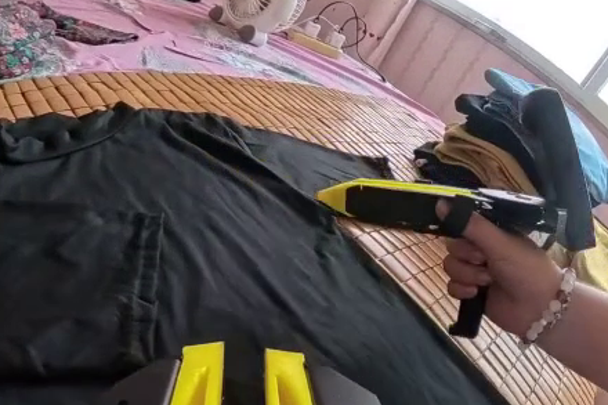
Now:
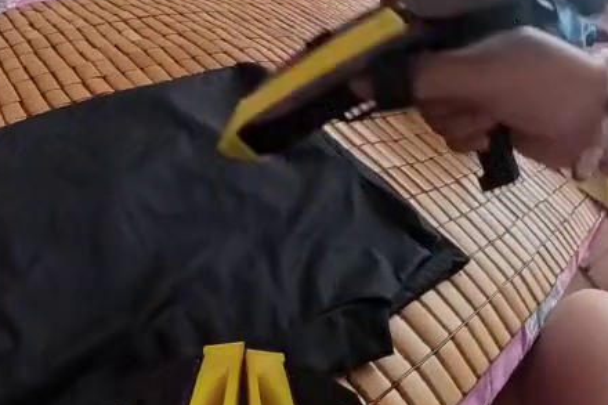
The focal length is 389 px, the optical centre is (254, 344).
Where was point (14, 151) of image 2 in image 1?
[157, 316]
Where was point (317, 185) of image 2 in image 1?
[444, 378]
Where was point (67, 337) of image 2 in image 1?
out of view
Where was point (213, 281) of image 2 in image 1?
out of view
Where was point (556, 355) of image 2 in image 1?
out of view
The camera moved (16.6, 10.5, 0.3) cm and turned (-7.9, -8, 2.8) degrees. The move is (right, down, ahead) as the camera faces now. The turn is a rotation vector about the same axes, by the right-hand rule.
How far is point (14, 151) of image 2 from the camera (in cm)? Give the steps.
Same point in image 1: (157, 316)
Lens distortion: too large to triangulate
Depth by eye ≈ 26.1 cm
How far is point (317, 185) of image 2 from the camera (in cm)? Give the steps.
Same point in image 1: (444, 378)
Lens distortion: too large to triangulate
Depth by eye ≈ 29.7 cm
